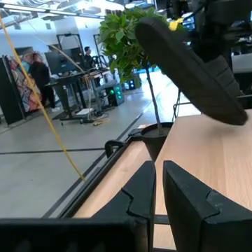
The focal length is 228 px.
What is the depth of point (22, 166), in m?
3.270
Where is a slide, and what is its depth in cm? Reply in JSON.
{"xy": [190, 66], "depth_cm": 36.9}
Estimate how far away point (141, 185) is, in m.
0.078
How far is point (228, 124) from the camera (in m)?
0.448
